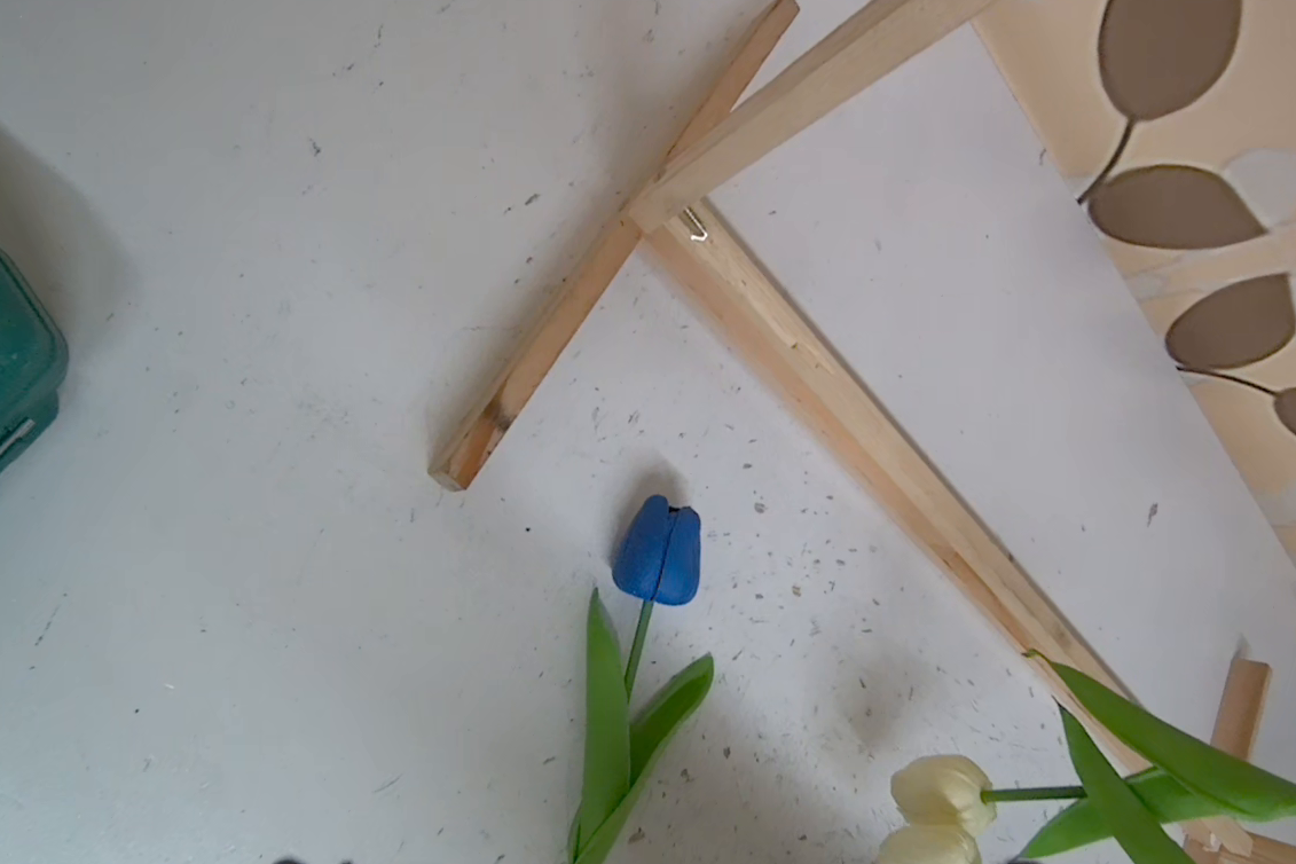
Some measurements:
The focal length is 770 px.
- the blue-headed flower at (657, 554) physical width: 3.4 centimetres
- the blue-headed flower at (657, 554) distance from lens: 31.3 centimetres
